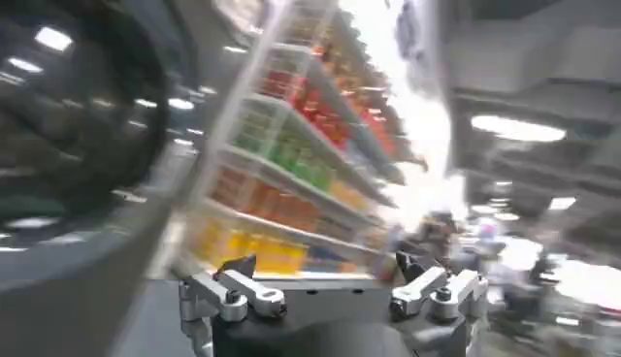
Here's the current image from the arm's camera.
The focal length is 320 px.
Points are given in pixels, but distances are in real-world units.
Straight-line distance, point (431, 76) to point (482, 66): 0.76m.
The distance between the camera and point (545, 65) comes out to 4.13m.
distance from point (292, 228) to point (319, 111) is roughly 0.85m
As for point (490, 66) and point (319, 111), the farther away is point (490, 66).
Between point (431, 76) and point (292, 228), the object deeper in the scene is point (431, 76).
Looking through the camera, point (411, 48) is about 3.72m away.
